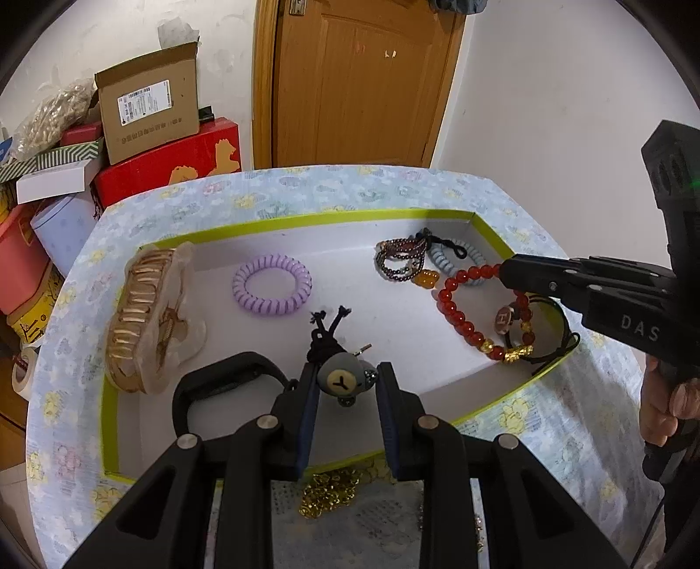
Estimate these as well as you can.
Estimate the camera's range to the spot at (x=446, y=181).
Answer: About 33.6 centimeters.
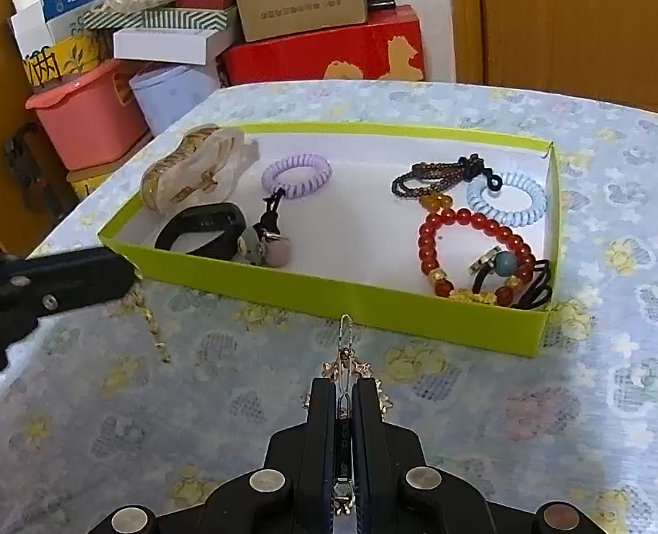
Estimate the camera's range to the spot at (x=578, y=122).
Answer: About 33.3 centimeters.
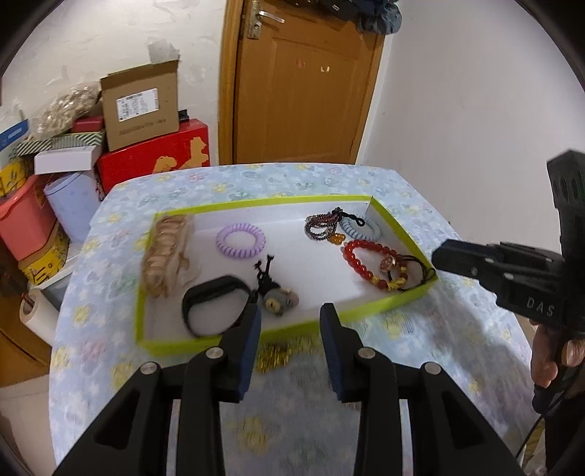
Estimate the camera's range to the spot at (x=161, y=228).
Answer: About 17.8 centimeters.
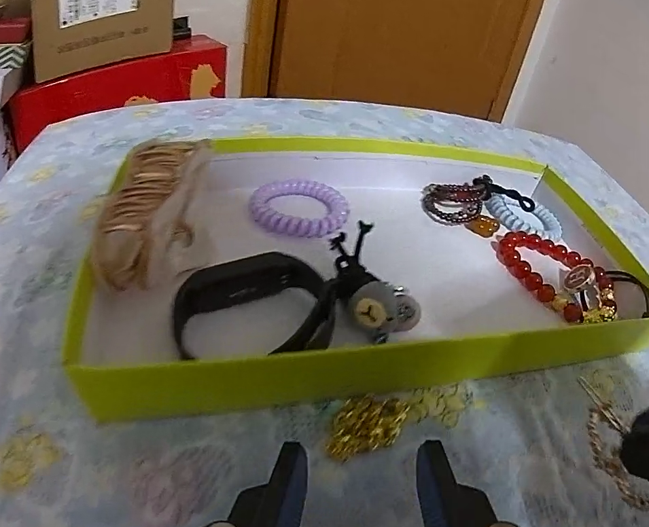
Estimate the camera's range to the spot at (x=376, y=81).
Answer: About 102.5 centimeters.
